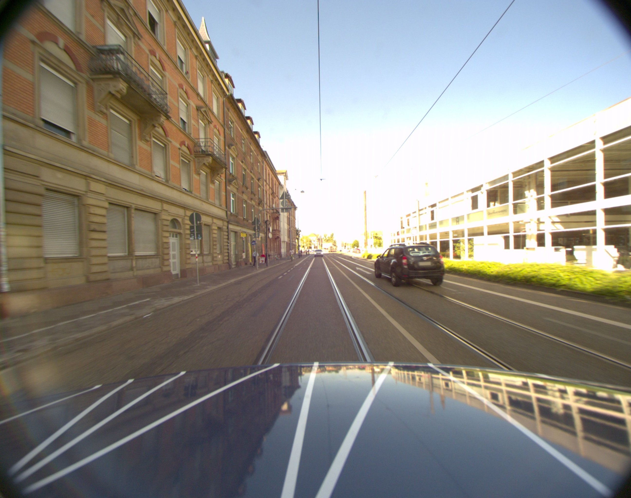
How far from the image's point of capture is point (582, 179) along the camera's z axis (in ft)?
47.1

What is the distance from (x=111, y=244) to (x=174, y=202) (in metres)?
3.97

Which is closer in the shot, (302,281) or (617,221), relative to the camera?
(302,281)

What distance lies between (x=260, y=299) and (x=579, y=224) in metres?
19.8

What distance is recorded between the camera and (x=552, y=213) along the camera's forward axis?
38.1 feet

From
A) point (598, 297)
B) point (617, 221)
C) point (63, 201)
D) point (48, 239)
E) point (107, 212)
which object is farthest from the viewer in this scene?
point (617, 221)

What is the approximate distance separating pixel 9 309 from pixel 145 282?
4.15 meters

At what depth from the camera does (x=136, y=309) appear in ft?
21.9

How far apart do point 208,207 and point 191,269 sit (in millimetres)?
4690

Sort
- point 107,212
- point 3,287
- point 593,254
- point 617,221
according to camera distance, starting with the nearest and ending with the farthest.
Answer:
point 3,287 < point 107,212 < point 593,254 < point 617,221

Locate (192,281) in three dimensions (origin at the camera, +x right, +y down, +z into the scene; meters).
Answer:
(-6.98, 1.68, 12.49)

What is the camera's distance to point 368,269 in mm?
16533

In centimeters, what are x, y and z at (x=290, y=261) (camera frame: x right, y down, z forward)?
(-378, 146, 3126)

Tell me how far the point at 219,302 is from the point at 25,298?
15.0 ft

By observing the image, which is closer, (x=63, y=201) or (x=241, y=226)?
(x=63, y=201)

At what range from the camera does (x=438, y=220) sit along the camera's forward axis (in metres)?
22.7

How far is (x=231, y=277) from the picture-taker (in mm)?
13829

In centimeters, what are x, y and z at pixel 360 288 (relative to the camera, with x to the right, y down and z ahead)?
(178, 150, 898)

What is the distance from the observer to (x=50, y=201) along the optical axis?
646cm

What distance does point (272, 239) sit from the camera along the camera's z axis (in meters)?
36.1

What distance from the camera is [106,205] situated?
8.00m

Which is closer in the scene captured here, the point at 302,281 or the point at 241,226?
the point at 302,281

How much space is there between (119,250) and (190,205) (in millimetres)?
5088
